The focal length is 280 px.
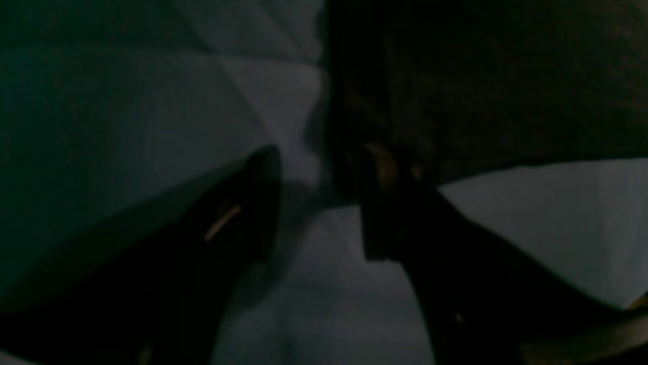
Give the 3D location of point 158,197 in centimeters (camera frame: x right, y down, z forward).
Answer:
(-6.5, 0.5, 10.4)

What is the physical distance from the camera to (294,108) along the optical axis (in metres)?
0.120

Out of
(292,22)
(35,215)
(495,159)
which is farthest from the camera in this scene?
(495,159)

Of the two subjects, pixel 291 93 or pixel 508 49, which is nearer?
pixel 291 93

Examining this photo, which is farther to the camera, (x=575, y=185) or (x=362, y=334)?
(x=575, y=185)

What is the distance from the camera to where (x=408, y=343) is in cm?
14.3

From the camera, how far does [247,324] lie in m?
0.116

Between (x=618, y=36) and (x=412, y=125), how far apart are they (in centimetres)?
19.5

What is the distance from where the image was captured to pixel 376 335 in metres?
0.137

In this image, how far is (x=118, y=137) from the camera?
0.099 m

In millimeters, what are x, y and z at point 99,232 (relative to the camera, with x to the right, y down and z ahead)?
(-83, 17, 98)

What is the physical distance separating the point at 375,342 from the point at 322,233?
0.063 m

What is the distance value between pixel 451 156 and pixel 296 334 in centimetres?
11.8

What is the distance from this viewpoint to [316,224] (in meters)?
0.125

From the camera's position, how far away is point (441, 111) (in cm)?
14.5

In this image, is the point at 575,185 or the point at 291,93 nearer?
the point at 291,93

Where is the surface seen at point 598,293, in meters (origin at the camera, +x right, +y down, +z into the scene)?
(0.195, 0.079, 0.196)

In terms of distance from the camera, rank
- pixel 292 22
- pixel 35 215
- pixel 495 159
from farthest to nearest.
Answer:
1. pixel 495 159
2. pixel 292 22
3. pixel 35 215

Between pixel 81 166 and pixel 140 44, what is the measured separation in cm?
4.9

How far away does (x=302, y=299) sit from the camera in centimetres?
12.4

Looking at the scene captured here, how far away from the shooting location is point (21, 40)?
8.9 centimetres

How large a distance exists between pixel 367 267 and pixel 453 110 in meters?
0.095

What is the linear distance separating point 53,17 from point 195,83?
0.048 meters
